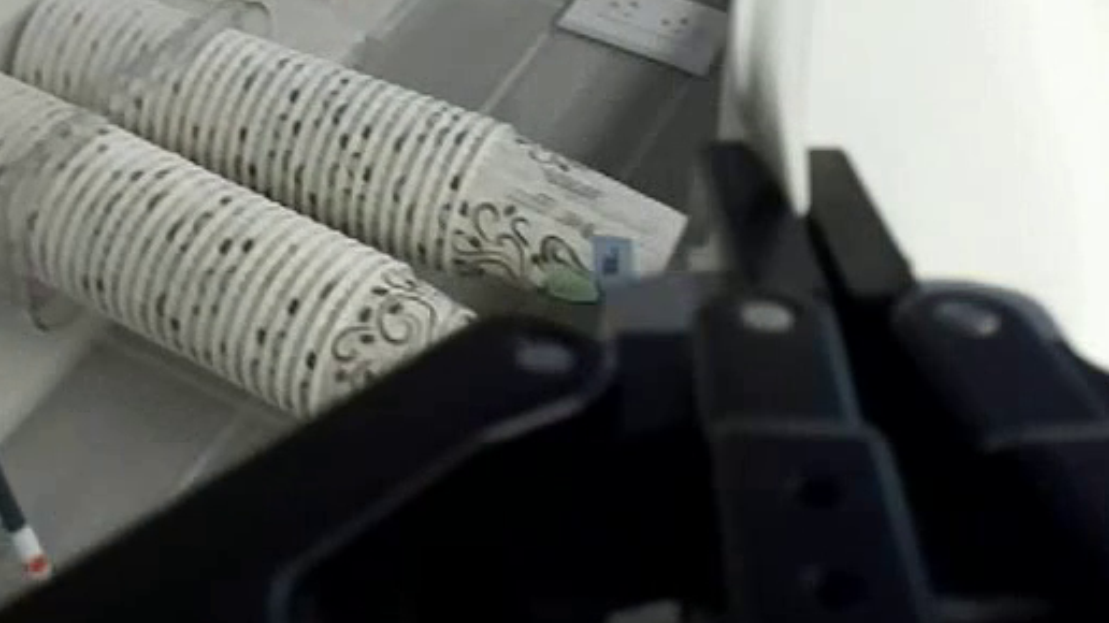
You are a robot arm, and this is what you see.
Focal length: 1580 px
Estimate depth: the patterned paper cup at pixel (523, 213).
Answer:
819mm.
